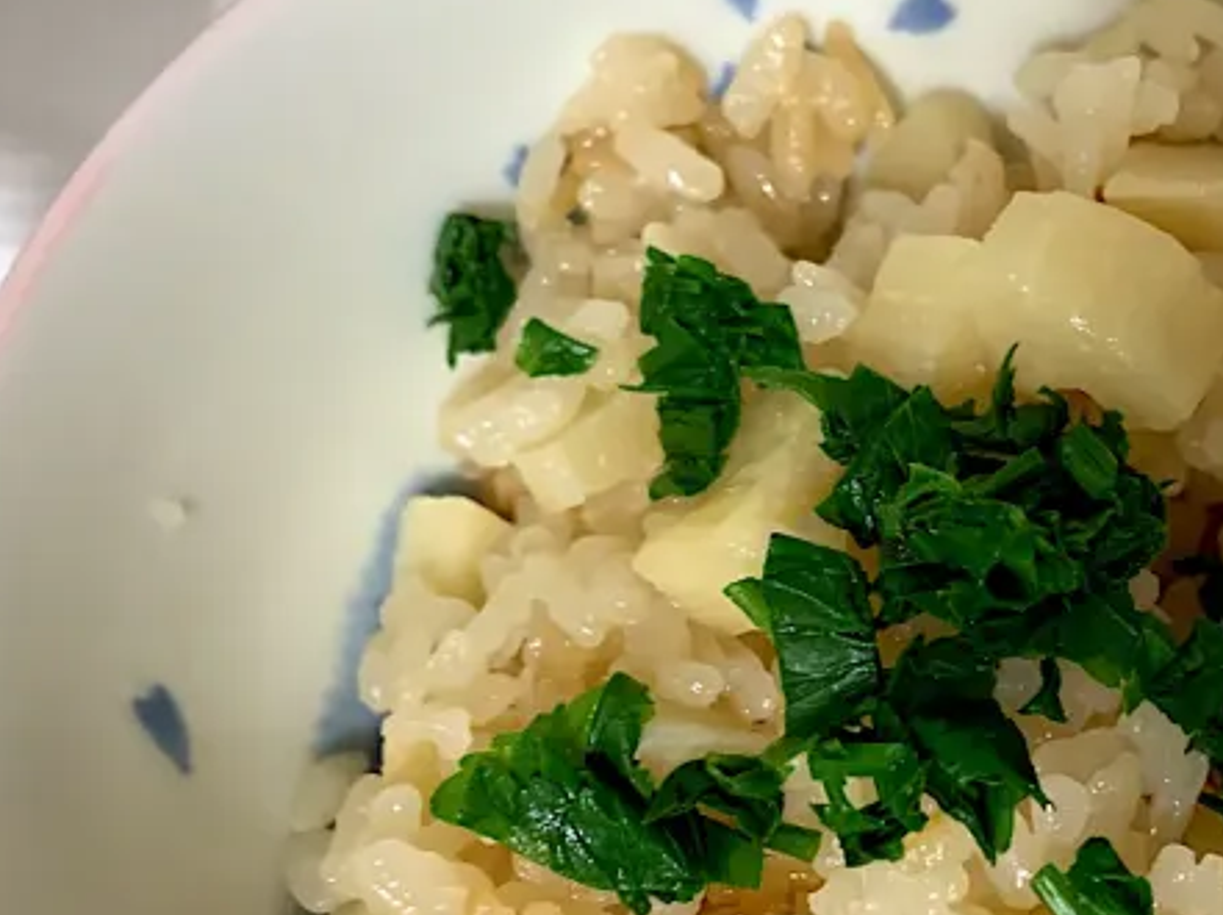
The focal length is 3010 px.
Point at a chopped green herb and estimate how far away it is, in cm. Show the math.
Pixel: (619, 805)
Opposite edges: (450, 774), (816, 844)
Size in the image = sqrt((816 - 450)**2 + (844 - 774)**2) = 373 px
Physical size ~ 2.3 cm
Distance from the camera = focal length * physical size / size in the image = 3010 * 2.3 / 373 = 18.6 cm
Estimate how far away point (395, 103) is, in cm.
19.8
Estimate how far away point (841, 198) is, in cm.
21.1
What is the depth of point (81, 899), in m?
0.181
